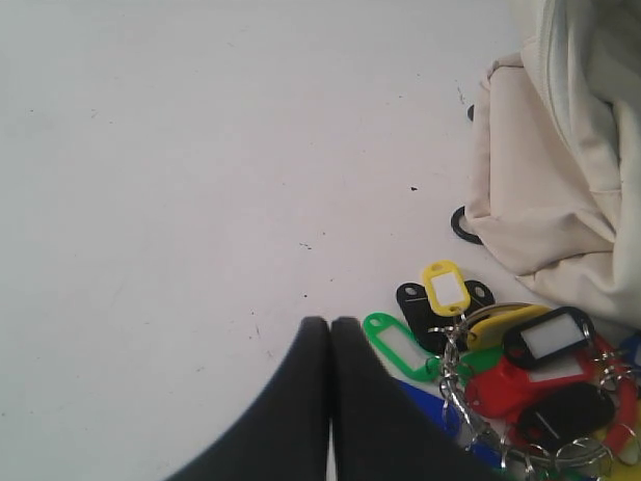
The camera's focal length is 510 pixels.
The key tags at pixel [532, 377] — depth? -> About 245 mm from the camera.
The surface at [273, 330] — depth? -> About 275 mm from the camera.
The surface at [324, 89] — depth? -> About 460 mm from the camera.
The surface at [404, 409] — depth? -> About 80 mm from the camera.
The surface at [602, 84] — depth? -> About 252 mm from the camera.
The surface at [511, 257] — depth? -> About 290 mm from the camera.
